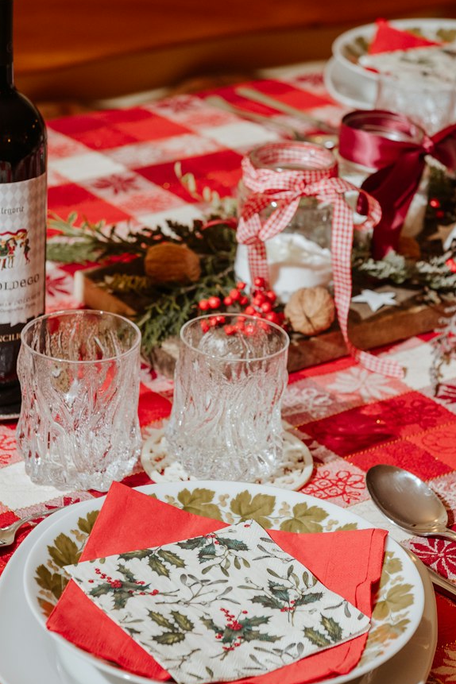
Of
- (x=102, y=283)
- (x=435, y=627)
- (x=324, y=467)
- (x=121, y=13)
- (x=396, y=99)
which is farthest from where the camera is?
(x=121, y=13)

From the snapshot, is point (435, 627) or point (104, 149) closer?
point (435, 627)

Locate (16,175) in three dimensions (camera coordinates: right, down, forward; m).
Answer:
(-0.16, -0.12, 0.89)

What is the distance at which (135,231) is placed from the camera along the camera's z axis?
4.41 ft

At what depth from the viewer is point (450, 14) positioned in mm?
3118

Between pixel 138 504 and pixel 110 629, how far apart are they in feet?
0.42

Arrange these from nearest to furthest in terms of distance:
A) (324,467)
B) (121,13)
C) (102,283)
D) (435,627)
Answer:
(435,627), (324,467), (102,283), (121,13)

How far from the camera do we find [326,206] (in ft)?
3.70

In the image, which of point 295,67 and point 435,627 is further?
point 295,67

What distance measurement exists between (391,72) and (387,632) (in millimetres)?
1088

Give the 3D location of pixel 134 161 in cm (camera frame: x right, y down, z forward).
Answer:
(-12, -23, 154)

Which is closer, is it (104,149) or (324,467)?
(324,467)

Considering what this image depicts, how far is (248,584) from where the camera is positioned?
746mm

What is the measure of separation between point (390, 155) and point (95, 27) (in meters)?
1.42

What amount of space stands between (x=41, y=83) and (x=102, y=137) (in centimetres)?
102

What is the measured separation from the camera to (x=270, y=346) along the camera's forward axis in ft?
3.15

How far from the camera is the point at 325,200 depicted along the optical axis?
1077mm

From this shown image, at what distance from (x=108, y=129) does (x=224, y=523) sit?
3.06 ft

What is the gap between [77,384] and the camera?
2.88 feet

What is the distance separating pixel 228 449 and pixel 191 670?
28 cm

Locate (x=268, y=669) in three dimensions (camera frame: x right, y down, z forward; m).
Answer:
(0.02, 0.18, 0.67)

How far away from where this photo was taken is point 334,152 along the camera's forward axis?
4.42 feet

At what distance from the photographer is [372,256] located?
3.99 feet
